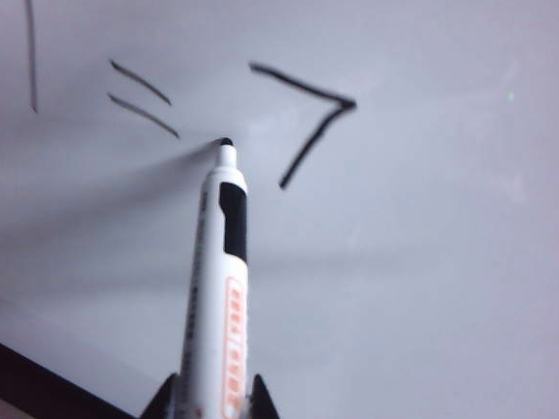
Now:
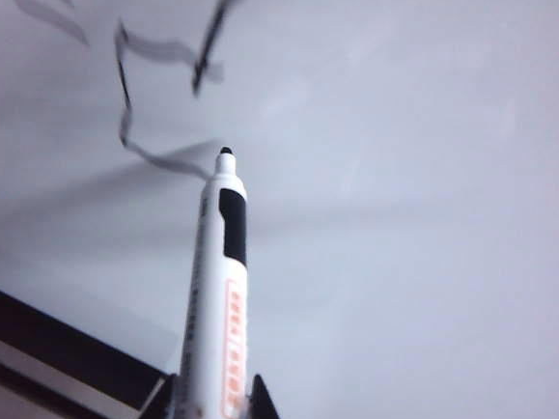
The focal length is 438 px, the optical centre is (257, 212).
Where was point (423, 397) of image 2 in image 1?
out of view
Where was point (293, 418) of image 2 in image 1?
out of view
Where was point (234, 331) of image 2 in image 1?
on the gripper
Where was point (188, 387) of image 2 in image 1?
on the gripper
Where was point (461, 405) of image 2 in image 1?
out of view
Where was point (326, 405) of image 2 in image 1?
out of view
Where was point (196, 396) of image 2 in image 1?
on the gripper
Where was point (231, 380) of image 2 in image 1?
on the gripper
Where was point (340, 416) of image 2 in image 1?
out of view
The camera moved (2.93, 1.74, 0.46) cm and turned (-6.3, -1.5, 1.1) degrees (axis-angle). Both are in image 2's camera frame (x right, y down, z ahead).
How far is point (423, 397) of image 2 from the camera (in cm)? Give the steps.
In image 1: out of view, so can't triangulate
Depth by eye ≈ 25.9 cm
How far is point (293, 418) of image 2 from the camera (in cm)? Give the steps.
In image 1: out of view, so can't triangulate
Depth by eye ≈ 35.8 cm
